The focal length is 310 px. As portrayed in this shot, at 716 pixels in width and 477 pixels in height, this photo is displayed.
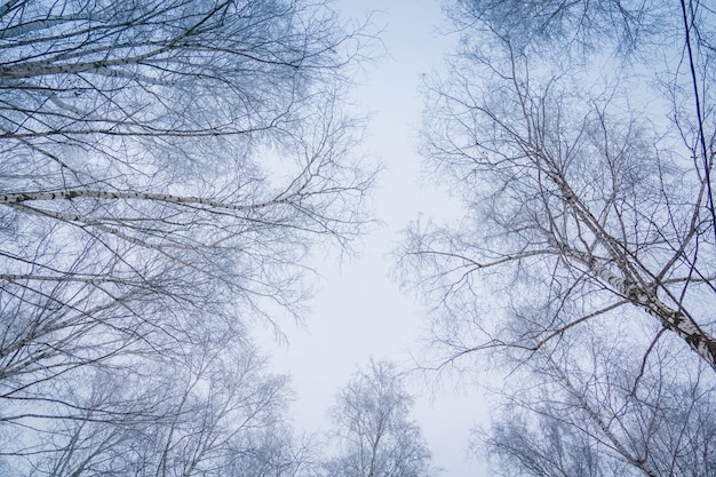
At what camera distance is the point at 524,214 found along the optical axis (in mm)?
4375

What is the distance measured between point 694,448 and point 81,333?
5975 millimetres

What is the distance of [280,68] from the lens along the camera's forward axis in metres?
3.40

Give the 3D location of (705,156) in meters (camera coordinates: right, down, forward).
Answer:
(1.28, -0.30, 1.16)

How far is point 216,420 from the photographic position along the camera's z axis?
661 cm

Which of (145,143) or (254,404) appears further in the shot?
(254,404)

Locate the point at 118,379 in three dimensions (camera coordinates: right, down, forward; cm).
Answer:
(-483, 284, 634)

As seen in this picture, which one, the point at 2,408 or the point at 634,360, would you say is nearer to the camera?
the point at 634,360

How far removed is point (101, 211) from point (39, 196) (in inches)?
51.1

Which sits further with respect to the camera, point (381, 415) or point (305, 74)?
point (381, 415)

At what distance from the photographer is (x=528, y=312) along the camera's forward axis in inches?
205

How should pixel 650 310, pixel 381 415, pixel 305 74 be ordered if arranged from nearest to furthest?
pixel 650 310 < pixel 305 74 < pixel 381 415

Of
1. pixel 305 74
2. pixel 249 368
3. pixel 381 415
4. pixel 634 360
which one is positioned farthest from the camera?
pixel 381 415

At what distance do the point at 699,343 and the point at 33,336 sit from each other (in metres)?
4.79

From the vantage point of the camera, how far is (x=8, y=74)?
2.14m

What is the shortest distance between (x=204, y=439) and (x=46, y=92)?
730 centimetres

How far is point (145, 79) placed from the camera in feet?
10.5

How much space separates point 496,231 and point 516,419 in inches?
206

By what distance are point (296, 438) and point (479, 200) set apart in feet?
34.0

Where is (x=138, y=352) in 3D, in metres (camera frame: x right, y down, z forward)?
(-1.65, 0.86, 2.37)

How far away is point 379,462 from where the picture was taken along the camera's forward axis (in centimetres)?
1024

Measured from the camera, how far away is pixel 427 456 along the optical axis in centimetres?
1055

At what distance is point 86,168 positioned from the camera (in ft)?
13.1
